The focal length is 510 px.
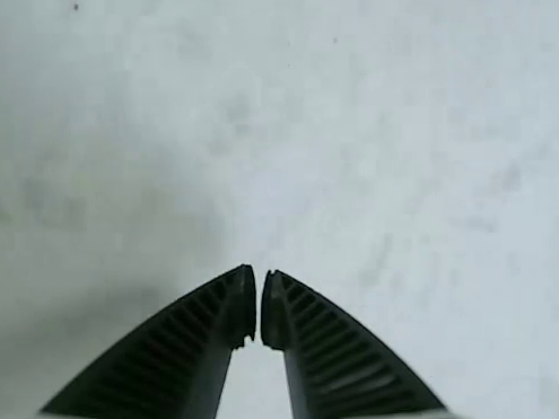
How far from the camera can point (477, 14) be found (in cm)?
20.8

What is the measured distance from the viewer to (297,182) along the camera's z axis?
0.17 metres

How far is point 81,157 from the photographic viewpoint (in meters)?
0.15

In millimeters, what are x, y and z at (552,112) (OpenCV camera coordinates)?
(119, -42, 222)

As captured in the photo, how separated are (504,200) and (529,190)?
15 mm

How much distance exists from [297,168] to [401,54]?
0.06 meters

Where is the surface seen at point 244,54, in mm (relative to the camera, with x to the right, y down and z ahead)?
(-12, -52, 171)

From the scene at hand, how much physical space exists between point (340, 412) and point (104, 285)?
8.9 cm

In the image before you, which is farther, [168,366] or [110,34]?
[110,34]

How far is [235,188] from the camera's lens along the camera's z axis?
166 mm

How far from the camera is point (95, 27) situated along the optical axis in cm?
15.3

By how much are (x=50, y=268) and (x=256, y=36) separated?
0.10m

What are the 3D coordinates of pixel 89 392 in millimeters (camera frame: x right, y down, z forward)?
(-32, 31, 87)

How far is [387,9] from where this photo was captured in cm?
19.3

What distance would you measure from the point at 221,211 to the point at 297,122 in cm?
4.2

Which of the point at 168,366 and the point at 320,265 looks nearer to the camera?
the point at 168,366

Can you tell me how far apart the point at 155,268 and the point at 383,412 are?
0.09 meters

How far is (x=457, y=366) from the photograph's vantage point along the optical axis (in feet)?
0.65

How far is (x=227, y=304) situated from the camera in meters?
0.12

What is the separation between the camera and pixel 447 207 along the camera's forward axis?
19.8 cm

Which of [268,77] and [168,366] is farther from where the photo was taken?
[268,77]
